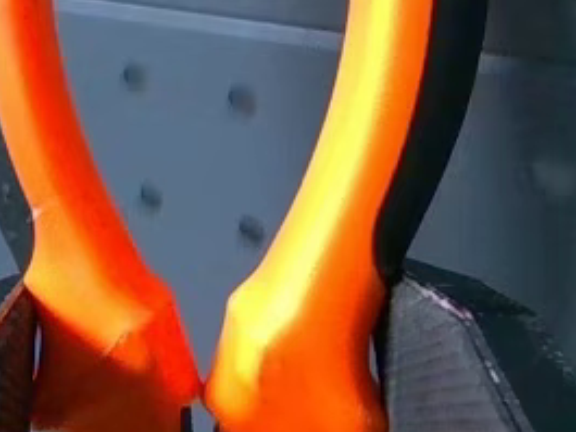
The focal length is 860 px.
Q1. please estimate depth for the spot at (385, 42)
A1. Approximately 0.083 meters.

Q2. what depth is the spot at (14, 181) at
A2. Approximately 0.084 meters.

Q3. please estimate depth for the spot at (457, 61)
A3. Approximately 0.085 meters.

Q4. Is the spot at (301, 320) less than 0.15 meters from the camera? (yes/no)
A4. Yes.

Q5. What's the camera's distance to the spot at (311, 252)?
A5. Approximately 0.088 meters.

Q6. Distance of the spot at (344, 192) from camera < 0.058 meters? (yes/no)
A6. No.

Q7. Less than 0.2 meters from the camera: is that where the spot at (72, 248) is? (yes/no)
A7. Yes.

